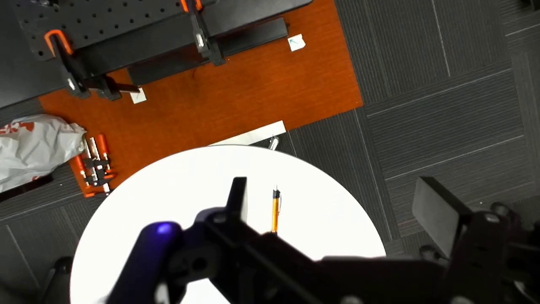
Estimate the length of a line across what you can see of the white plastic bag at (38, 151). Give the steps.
Actual span ≈ 21.6 cm
Edge pixels: (26, 117), (47, 174)
Apparent span = √((47 - 26)² + (174 - 117)²) = 61 px
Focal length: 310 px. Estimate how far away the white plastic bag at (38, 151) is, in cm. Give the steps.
Depth = focal length × actual span / apparent span = 310 × 21.6 / 61 = 109.8 cm
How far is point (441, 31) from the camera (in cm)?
127.2
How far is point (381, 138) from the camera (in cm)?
134.7
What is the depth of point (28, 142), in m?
1.056
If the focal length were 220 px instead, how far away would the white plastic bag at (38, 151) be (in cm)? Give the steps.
Depth = focal length × actual span / apparent span = 220 × 21.6 / 61 = 77.9 cm
